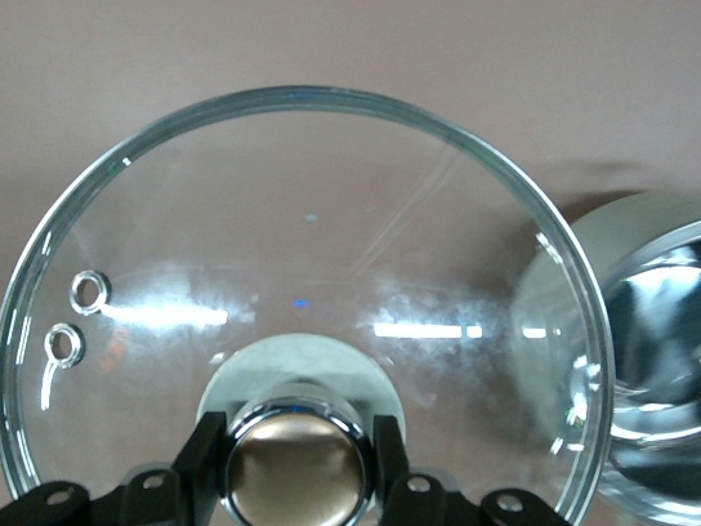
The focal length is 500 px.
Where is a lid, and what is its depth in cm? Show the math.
Pixel: (173, 262)
Opposite edges: (10, 283), (604, 313)
Apparent size = sqrt((604 - 10)^2 + (313 - 283)^2) = 595 px
Physical size ≈ 22.4 cm
Distance from the camera = focal length * physical size / apparent size = 500 * 22.4 / 595 = 18.8 cm
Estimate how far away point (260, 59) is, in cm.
44.5
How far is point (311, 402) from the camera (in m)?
0.138
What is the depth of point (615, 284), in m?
0.327
